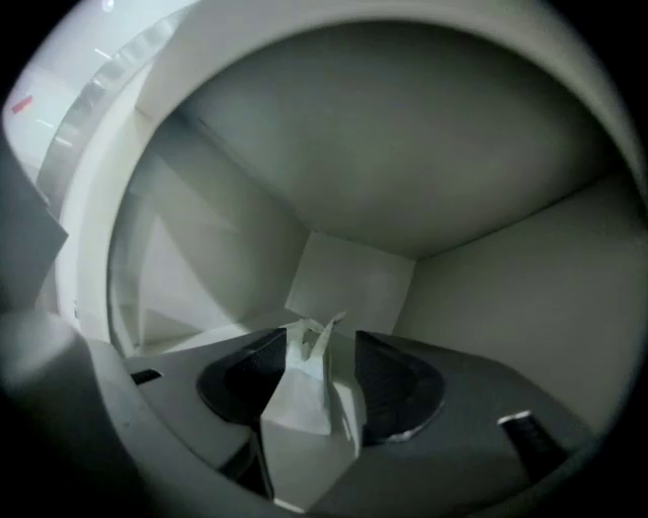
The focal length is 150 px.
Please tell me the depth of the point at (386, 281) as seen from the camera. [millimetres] It's 333 millimetres away.
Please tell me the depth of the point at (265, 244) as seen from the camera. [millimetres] It's 256 millimetres away.
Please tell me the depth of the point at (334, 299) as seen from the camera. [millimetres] It's 364 millimetres away.
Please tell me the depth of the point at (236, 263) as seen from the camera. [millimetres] It's 208 millimetres away.
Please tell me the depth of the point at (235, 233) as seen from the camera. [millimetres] It's 189 millimetres away.
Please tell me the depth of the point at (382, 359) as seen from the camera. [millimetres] It's 61 millimetres away.
